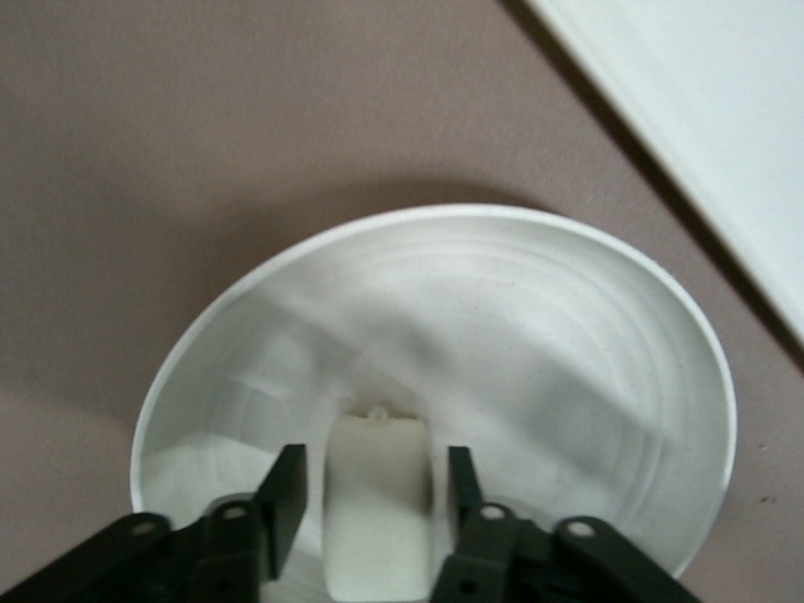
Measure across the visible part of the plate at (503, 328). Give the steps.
Real size ≈ 19.2 cm
Edges: (138, 421), (731, 379)
Apparent size = √((731 - 138)² + (421 - 379)²) = 594 px
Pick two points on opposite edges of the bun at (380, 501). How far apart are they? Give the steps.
Real size ≈ 3.4 cm
Edges: (323, 501), (432, 501)
Apparent size = 432 - 323 = 109 px
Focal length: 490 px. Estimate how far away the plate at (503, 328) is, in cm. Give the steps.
Depth = focal length × real size / apparent size = 490 × 19.2 / 594 = 15.8 cm
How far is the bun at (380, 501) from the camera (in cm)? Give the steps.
Depth = focal length × real size / apparent size = 490 × 3.4 / 109 = 15.3 cm
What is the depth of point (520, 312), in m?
0.16
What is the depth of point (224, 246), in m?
0.15
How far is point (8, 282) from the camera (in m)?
0.15
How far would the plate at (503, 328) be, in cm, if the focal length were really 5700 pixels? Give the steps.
Depth = focal length × real size / apparent size = 5700 × 19.2 / 594 = 184.2 cm
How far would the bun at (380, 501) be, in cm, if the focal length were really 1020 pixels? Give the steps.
Depth = focal length × real size / apparent size = 1020 × 3.4 / 109 = 31.8 cm
